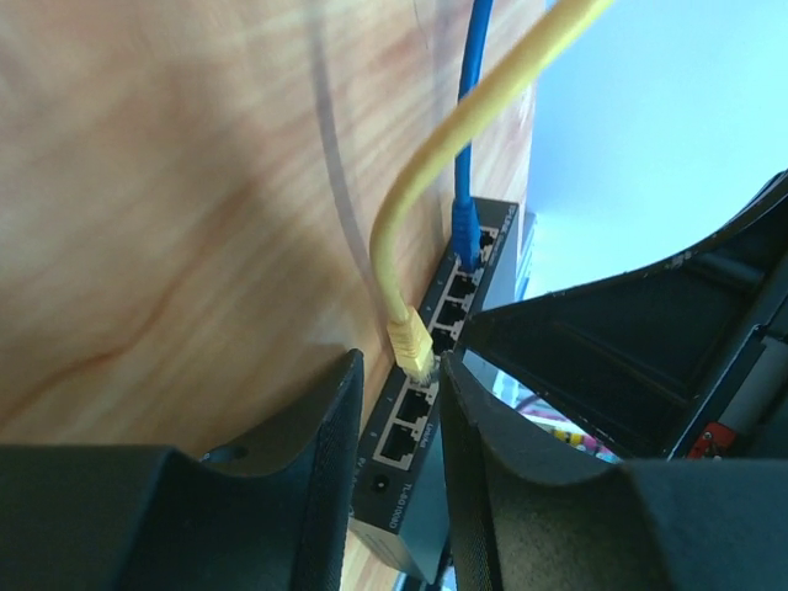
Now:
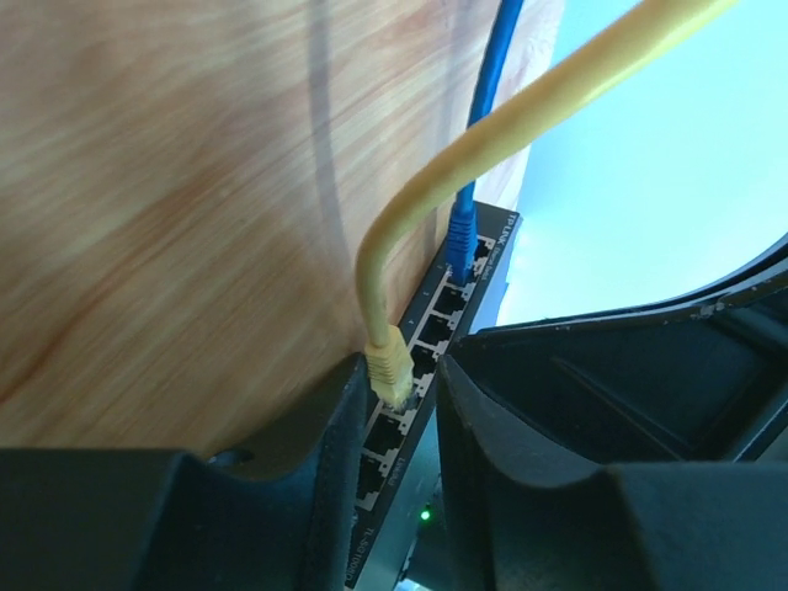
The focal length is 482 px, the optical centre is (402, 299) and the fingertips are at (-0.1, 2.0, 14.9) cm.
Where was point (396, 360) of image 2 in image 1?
[416, 336]
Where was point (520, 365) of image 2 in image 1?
[527, 332]
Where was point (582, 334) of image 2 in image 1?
[577, 297]
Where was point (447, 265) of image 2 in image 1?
[456, 255]
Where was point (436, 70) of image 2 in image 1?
[423, 87]
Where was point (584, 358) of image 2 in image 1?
[581, 319]
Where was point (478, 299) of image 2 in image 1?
[487, 283]
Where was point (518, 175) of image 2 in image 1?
[522, 173]
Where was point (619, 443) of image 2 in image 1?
[622, 390]
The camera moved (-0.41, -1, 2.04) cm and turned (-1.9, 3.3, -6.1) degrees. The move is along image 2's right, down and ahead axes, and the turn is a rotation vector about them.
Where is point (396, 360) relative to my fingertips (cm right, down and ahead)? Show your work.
Same point in image 1: (416, 336)
Lens distortion: small
With the camera's turn undone = (416, 336) rotated by (1.9, -3.3, 6.1) degrees = (385, 320)
Parallax in y = 320 − 360 = -40 px
Pixels from centre = 320 − 299 = 21 px
Depth = (focal length × move down − pixels from centre × move ahead) ÷ parallax = (482 × (-1) − 21 × 2.04) ÷ (-40) = (-482 − 42.84) ÷ (-40) = -524.84 ÷ (-40) = 13.1 cm
Right of the camera = (x − centre x) × depth ÷ focal length = (396 − 402) × 13.1 ÷ 482 = -0.2 cm
Down from the camera = (y − centre y) × depth ÷ focal length = (360 − 299) × 13.1 ÷ 482 = 1.7 cm
From the fingertips = (right, down, depth) − fingertips = (-0.2, 1.7, 13.1) − (-0.1, 2.0, 14.9) = (-0.1, -0.3, -1.8) cm
Between the fingers? maybe
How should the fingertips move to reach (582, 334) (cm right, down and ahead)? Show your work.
Same point in image 1: (577, 297)
Lens distortion: small
With the camera's turn undone = (577, 297) rotated by (1.9, -3.3, 6.1) degrees = (546, 298)
Parallax in x = 546 − 582 = -36 px
Pixels from centre = 546 − 402 = 144 px
Depth = (focal length × move right − pixels from centre × move ahead) ÷ parallax = (482 × (-0.41) − 144 × 2.04) ÷ (-36) = (-197.62 − 293.76) ÷ (-36) = -491.38 ÷ (-36) = 13.6 cm
Right of the camera = (x − centre x) × depth ÷ focal length = (582 − 402) × 13.6 ÷ 482 = 5.1 cm
Down from the camera = (y − centre y) × depth ÷ focal length = (334 − 299) × 13.6 ÷ 482 = 1.0 cm
From the fingertips = (right, down, depth) − fingertips = (5.1, 1.0, 13.6) − (-0.1, 2.0, 14.9) = (5.2, -1.0, -1.3) cm
Between the fingers? no
